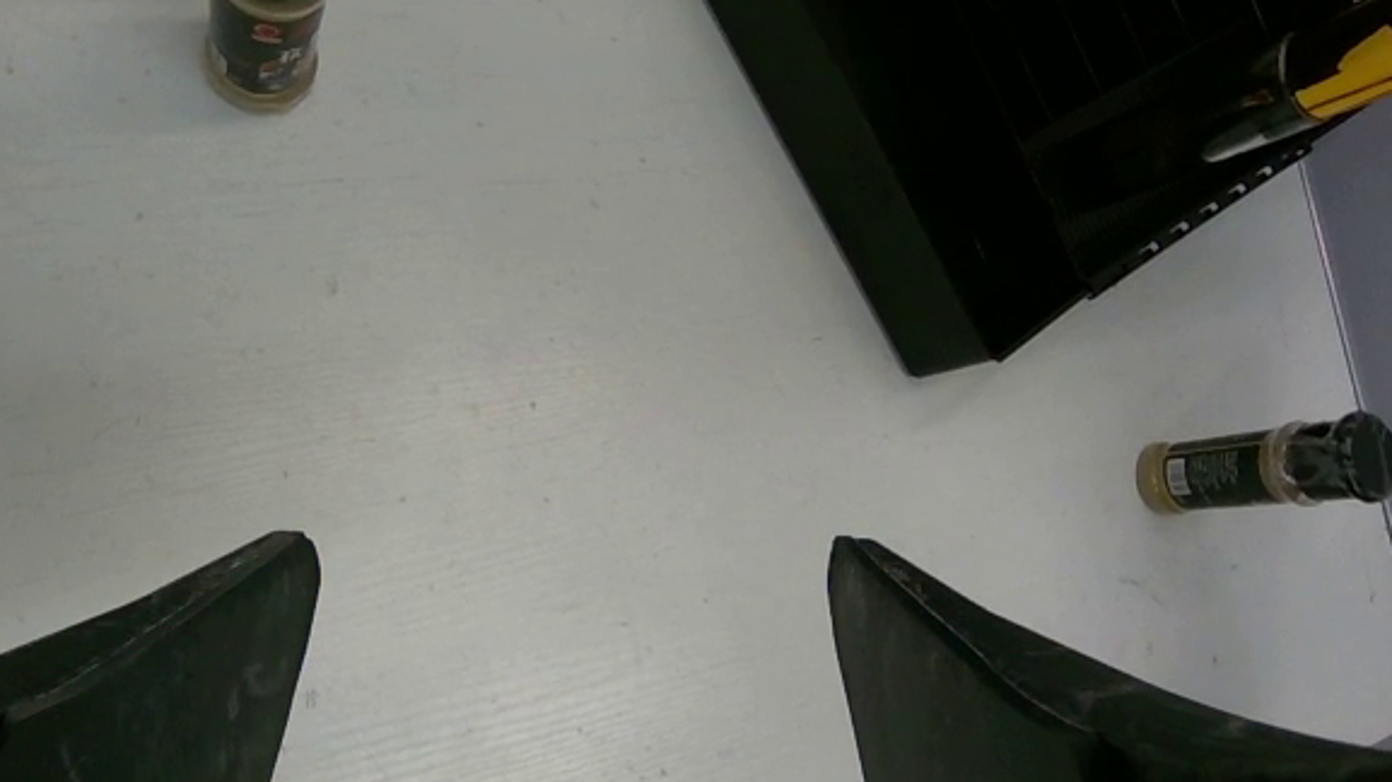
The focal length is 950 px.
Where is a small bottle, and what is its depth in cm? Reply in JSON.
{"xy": [1299, 464], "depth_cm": 43.0}
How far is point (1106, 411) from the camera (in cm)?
50.5
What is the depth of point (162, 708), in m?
0.10
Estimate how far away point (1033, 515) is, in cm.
47.7
